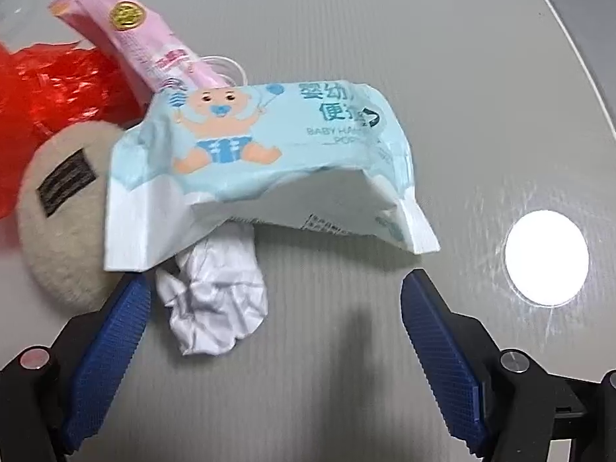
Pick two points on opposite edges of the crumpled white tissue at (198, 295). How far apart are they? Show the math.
Real size: about 3.3 cm
Endpoints: (163, 303), (264, 281)
Apparent size = sqrt((264 - 163)^2 + (303 - 281)^2) = 103 px
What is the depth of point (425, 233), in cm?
13.0
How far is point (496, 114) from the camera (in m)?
0.160
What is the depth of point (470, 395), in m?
0.065
